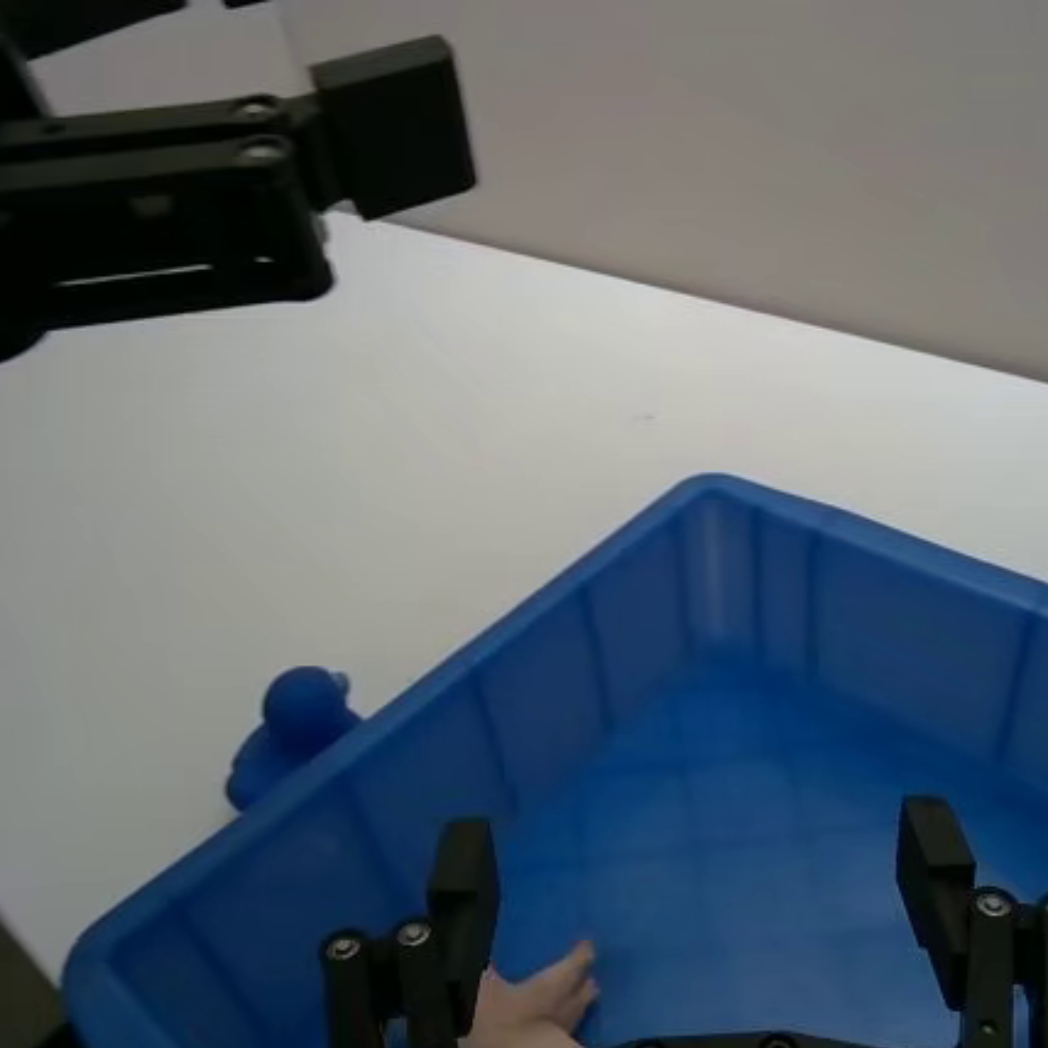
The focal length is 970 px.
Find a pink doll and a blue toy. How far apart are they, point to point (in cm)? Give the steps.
Pink doll: pixel (535, 997), depth ≈ 23.7 cm
Blue toy: pixel (299, 713), depth ≈ 31.6 cm
Offset across the image ≈ 10.7 cm
Depth offset = 31.6 − 23.7 = 7.9 cm
Total distance = √(offset across the image² + depth offset²) = √(10.7² + 7.9²) = 13.3 cm
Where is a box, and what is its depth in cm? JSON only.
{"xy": [941, 591], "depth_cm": 29.3}
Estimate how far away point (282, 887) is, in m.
0.25
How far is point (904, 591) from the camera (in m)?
0.30
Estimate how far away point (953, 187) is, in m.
0.49
